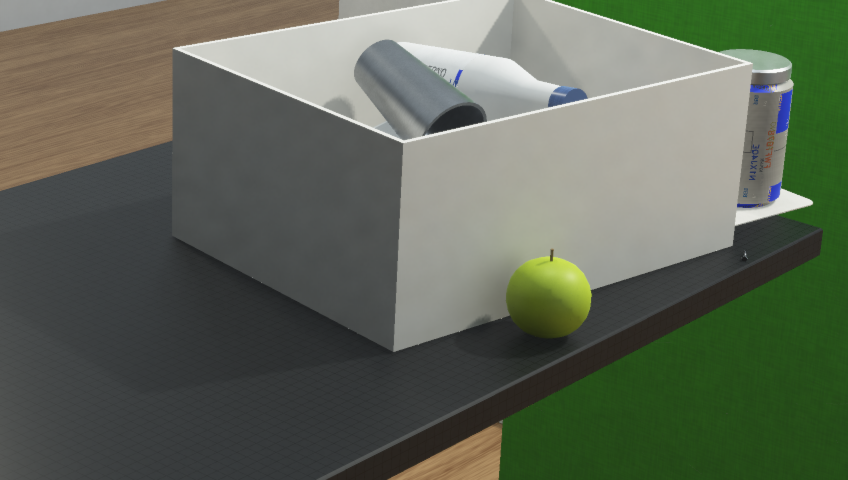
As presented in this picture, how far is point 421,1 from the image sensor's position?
3.142 metres

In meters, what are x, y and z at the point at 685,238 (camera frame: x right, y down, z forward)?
(0.228, -0.001, 1.741)

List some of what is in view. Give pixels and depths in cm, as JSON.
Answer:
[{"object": "cup", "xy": [412, 93], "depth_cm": 162.5}]

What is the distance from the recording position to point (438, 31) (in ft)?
6.168

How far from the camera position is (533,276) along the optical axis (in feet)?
5.098

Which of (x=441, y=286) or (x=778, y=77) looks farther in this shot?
(x=778, y=77)

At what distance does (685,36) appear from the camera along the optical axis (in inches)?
90.78

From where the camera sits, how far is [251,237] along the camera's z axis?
5.428ft

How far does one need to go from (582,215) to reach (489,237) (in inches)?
4.13

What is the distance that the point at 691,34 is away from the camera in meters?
2.300

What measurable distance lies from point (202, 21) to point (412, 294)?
160.13 inches

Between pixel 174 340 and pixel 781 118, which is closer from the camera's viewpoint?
pixel 174 340

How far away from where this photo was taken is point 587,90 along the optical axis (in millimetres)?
1883

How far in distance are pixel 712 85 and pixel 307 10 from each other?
404.4 cm

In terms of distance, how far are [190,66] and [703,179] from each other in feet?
1.485

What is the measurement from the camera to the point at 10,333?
1.540 m

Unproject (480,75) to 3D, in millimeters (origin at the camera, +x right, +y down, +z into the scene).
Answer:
(48, -140, 1700)
